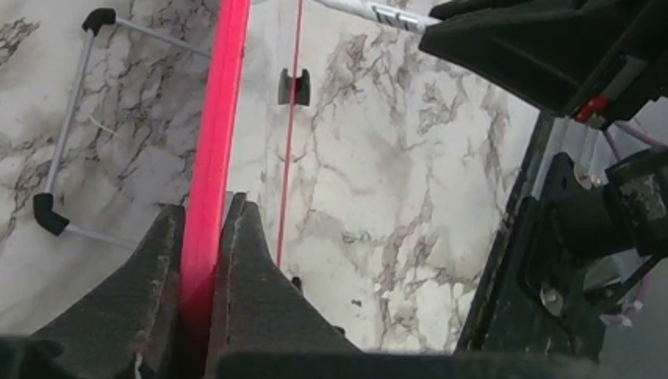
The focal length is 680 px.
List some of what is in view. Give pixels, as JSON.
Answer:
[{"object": "wire stand", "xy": [75, 118]}]

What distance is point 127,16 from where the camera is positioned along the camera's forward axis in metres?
0.43

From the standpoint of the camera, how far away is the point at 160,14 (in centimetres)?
45.2

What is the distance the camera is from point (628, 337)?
2.325 feet

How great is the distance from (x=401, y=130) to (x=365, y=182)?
77 millimetres

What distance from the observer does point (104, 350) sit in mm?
72

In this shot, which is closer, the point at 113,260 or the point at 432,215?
the point at 113,260

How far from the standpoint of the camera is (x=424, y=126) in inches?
24.43

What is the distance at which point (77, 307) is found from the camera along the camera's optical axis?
0.09m

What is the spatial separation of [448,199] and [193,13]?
0.895 ft

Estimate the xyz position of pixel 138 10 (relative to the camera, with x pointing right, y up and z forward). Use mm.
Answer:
(-133, 122, 440)

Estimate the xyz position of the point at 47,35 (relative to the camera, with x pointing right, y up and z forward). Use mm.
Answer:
(-175, 94, 388)

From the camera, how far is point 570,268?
671mm

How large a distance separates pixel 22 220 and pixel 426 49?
232 millimetres

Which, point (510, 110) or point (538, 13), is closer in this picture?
point (538, 13)

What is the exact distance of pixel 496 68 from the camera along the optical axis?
357 mm

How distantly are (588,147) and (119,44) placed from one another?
0.55m

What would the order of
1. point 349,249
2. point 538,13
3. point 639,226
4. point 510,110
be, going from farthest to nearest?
point 510,110 → point 639,226 → point 349,249 → point 538,13
